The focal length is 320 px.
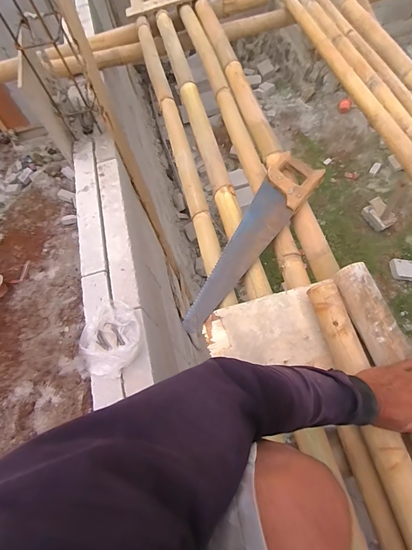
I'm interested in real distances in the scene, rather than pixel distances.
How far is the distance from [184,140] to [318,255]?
53.7 cm

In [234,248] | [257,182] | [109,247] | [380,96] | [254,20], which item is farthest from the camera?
[254,20]

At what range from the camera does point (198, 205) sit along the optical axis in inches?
32.36

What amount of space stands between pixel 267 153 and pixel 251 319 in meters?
0.499

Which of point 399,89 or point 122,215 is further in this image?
point 399,89

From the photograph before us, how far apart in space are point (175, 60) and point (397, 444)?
1287 mm

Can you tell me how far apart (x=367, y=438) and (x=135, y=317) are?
56.7 centimetres

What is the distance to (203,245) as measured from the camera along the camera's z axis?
76.6 cm

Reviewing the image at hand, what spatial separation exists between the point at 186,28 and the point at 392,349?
57.63 inches

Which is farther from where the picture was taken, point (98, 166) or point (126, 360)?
point (98, 166)

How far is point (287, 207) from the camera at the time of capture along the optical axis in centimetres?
75.3

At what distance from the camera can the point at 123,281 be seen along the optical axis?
2.970 feet

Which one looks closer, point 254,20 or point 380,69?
point 380,69

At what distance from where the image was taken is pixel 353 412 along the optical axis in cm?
44.7

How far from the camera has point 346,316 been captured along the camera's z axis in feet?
1.899

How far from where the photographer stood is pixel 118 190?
1.094m

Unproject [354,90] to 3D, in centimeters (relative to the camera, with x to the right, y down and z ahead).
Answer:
(51.5, -64.0, 109.5)

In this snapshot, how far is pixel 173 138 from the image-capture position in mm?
960

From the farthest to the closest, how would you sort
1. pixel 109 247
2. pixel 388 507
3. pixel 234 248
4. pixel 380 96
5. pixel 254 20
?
pixel 254 20, pixel 380 96, pixel 109 247, pixel 234 248, pixel 388 507

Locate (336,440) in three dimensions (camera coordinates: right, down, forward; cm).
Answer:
(24.3, 30.9, 58.8)

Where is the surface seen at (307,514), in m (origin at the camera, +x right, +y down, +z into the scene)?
(0.072, 0.170, 0.223)

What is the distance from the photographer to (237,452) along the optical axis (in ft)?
0.796

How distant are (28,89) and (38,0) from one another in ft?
0.886
